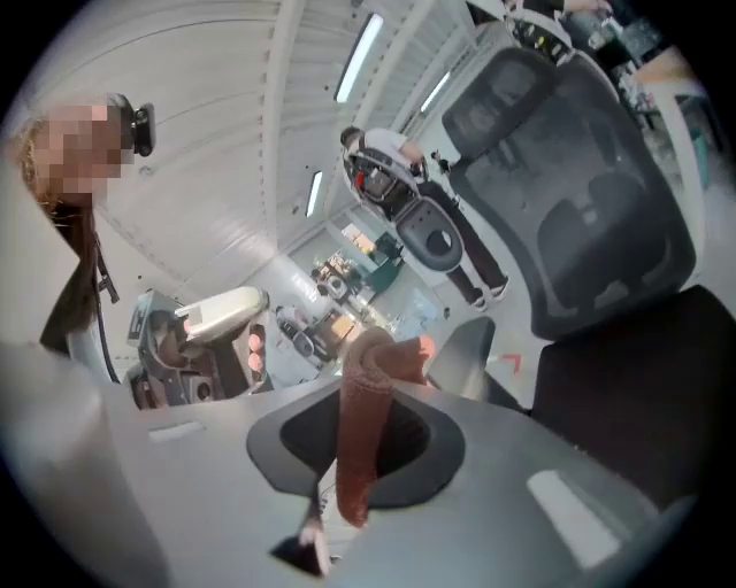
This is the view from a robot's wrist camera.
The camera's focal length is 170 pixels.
(1) Can you tell how far pixel (309,178) is from the camera?
Solution: 3.19 metres.
(2) What's the camera depth reading for pixel (358,330)?
Solution: Depth: 4.19 metres.
(3) From the viewpoint of this shot, is pixel (229,192) under 4 metres away? Reply YES or NO.
Solution: YES
(4) Range to pixel (484,176)?
Solution: About 0.38 metres from the camera.
(5) Estimate depth: pixel (332,134).
Solution: It's roughly 2.56 metres from the lens.
(6) what is distance of pixel (388,164) to the camera
Solution: I'd say 0.85 metres.
(7) Estimate the camera's range to pixel (329,370).
Solution: I'd estimate 3.61 metres.
